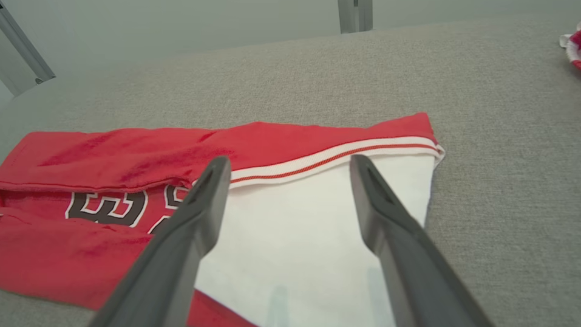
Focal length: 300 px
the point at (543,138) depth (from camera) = 215 mm
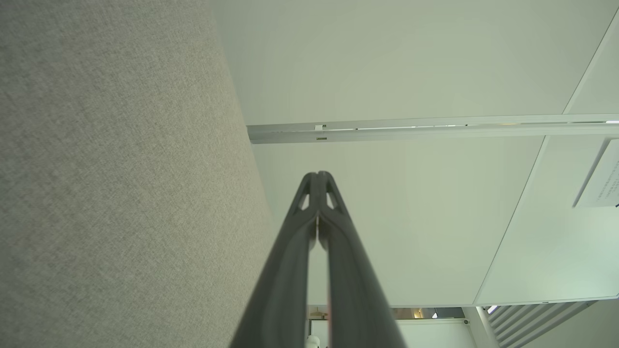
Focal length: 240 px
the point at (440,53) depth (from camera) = 596 mm
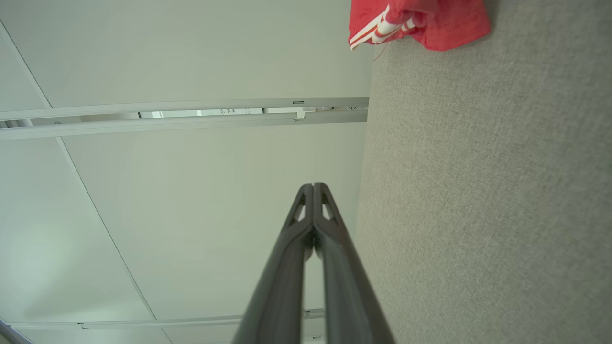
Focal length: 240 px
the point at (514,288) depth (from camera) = 143 mm
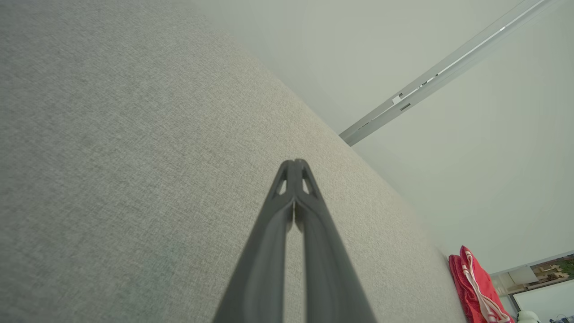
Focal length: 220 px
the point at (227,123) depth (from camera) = 236 mm
